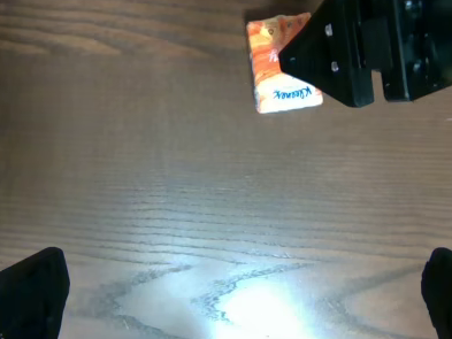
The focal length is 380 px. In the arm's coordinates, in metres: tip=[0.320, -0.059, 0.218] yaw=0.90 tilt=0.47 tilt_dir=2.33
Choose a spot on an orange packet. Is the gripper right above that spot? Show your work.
Orange packet: pixel (283, 94)
Where the gripper would land: (224, 178)
Offset right in the picture ≈ 0.044 m
Offset up in the picture ≈ 0.070 m
Picture right, in the arm's axes = (cos(yaw), sin(yaw)) = (cos(0.90), sin(0.90)) = (0.622, 0.783)
Picture up, in the arm's axes = (-sin(yaw), cos(yaw)) = (-0.783, 0.622)
Move = offset right × picture right + offset up × picture up = 0.044 × (0.622, 0.783) + 0.070 × (-0.783, 0.622) = (-0.027, 0.078) m
Target = tip + move = (0.320, -0.059) + (-0.027, 0.078) = (0.293, 0.019) m
Distance to move = √((-0.027)² + 0.078²) = 0.083 m
Lined up (within 0.02 m)? 0.083 ≥ 0.02, so no
